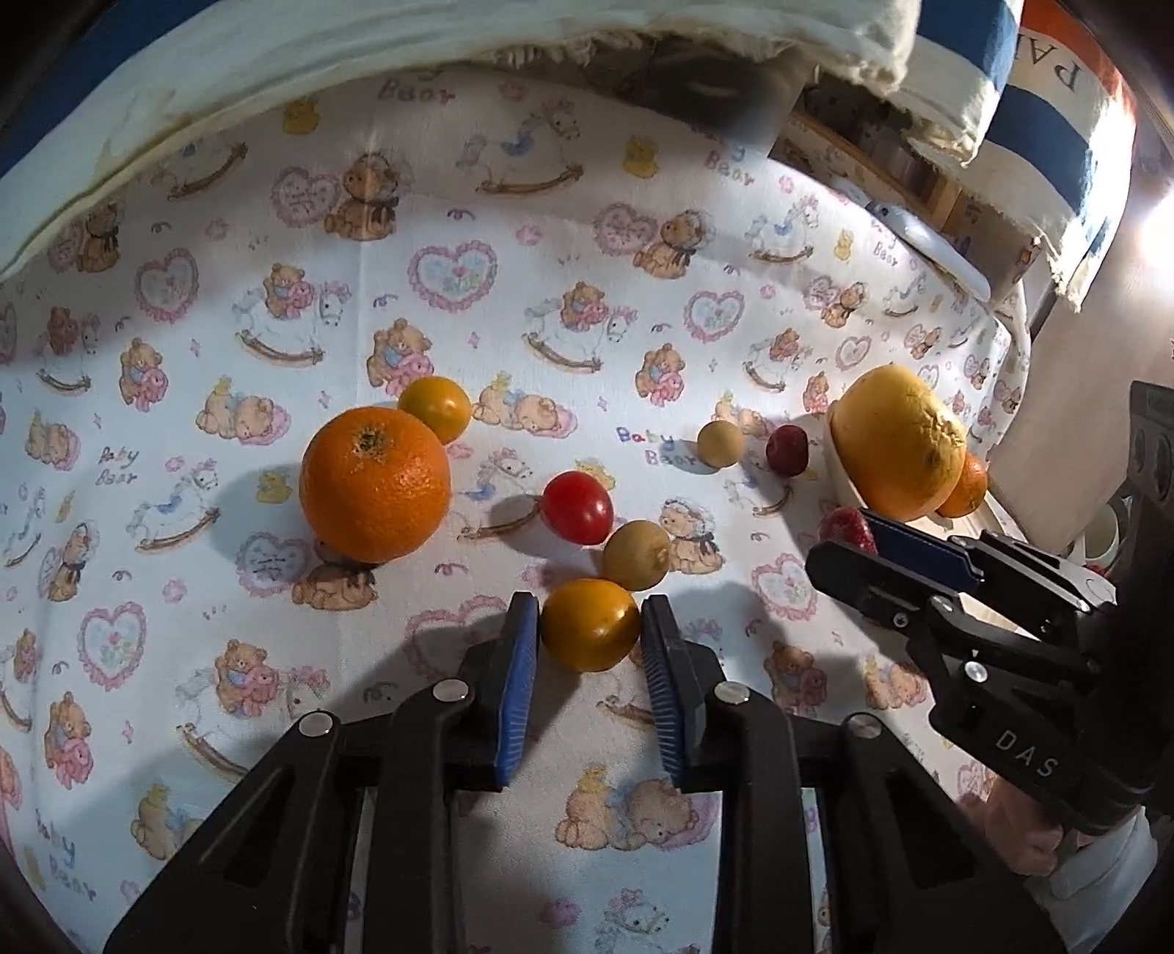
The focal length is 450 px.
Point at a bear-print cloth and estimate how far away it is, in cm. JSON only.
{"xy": [609, 306], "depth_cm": 19.8}
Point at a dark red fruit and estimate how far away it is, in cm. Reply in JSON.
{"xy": [789, 452], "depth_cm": 21.9}
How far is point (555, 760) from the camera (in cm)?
11.0
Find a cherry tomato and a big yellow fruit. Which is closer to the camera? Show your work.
Cherry tomato: at (577, 505), depth ≈ 15.4 cm
Big yellow fruit: at (899, 442), depth ≈ 18.4 cm
Depths: 15.4 < 18.4
Closer: cherry tomato
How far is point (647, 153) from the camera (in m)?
0.143
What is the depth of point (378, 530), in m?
0.118
